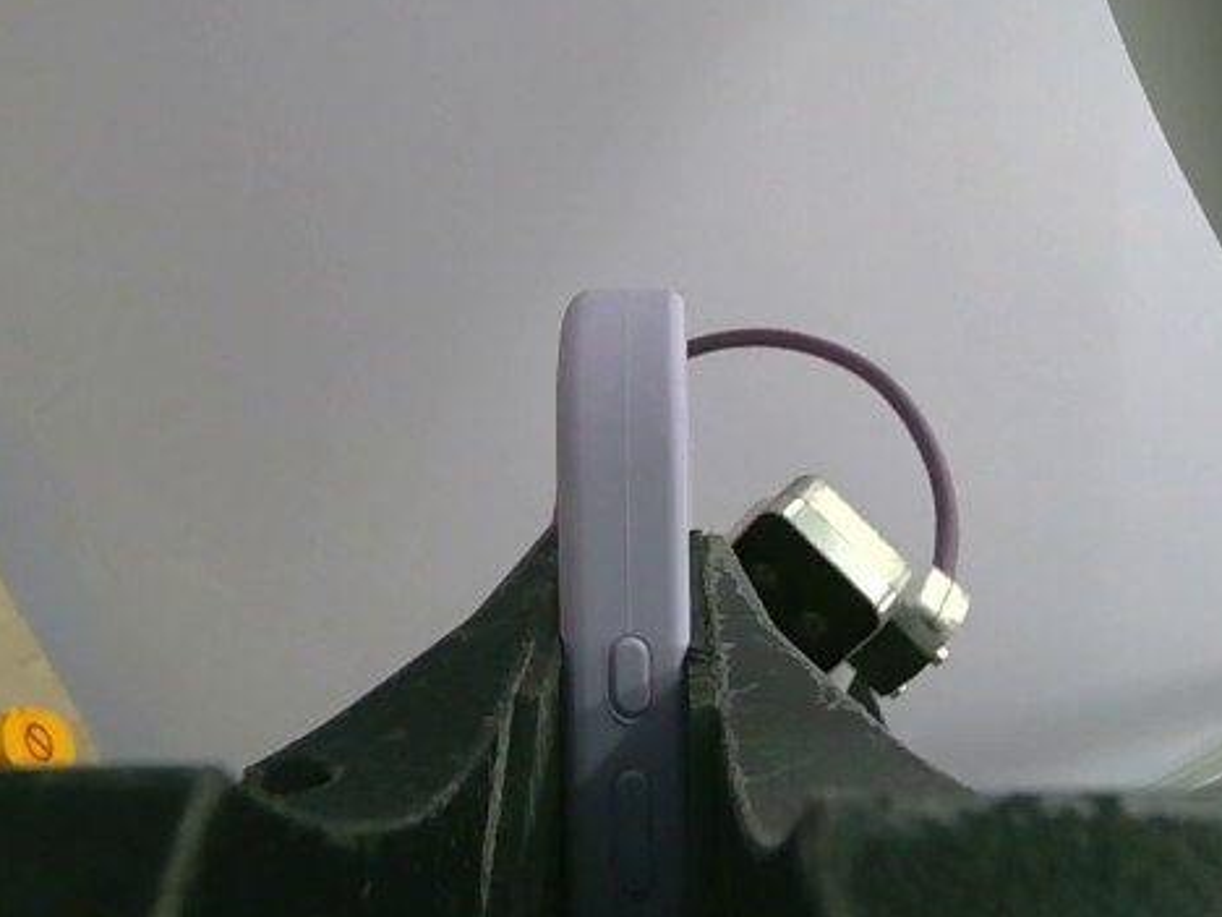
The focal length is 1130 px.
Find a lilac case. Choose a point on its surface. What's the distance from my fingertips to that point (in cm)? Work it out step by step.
Where the fingertips would meet: pixel (638, 550), depth ≈ 14.8 cm
Lilac case: pixel (622, 343), depth ≈ 11.1 cm
Ahead = object depth - fingertip depth = 11.1 - 14.8 = -3.7 cm
Right of the fingertips ≈ 0.0 cm
Down from the fingertips ≈ -2.6 cm
Straight-line distance = √(ahead² + right² + down²) = √((-3.7)² + 0.0² + (-2.6)²) = 4.5 cm
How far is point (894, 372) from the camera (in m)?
0.850
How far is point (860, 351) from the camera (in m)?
0.844
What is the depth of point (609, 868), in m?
0.097
